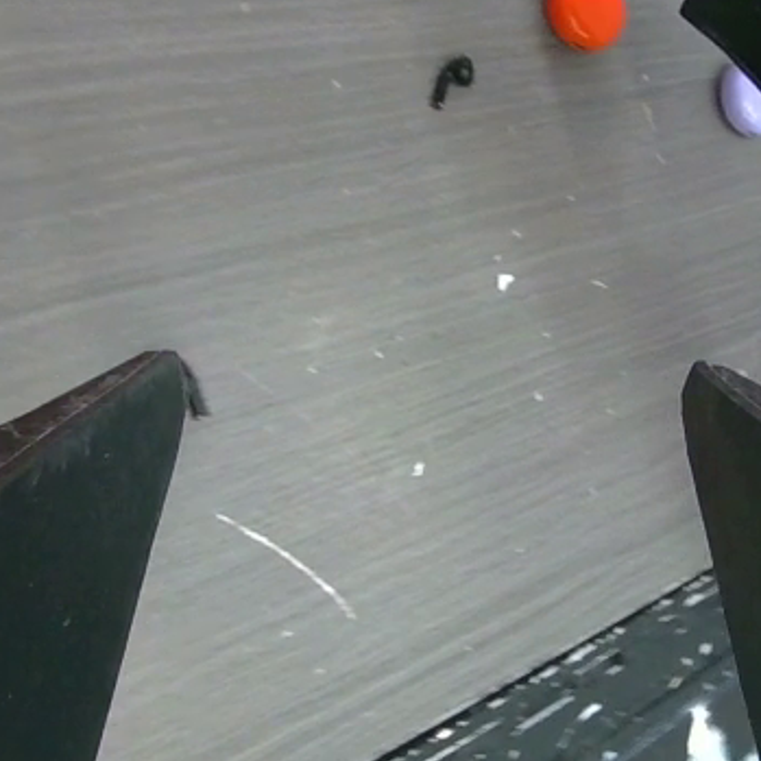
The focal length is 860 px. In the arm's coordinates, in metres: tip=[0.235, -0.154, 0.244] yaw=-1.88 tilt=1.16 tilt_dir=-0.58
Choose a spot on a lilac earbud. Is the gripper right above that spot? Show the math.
Lilac earbud: at (740, 103)
Spot straight below the gripper: (130, 413)
Error right in the picture ≈ 0.348 m
Error up in the picture ≈ 0.200 m
Picture right, in the arm's axes = (cos(yaw), sin(yaw)) = (cos(-1.88), sin(-1.88)) = (-0.304, -0.953)
Picture up, in the arm's axes = (-sin(yaw), cos(yaw)) = (0.953, -0.304)
Move = error right × picture right + error up × picture up = 0.348 × (-0.304, -0.953) + 0.200 × (0.953, -0.304) = (0.085, -0.392) m
Goal = tip + move = (0.235, -0.154) + (0.085, -0.392) = (0.320, -0.546) m
Distance to move = √(0.085² + (-0.392)²) = 0.401 m
Lined up (within 0.02 m)? 0.401 ≥ 0.02, so no
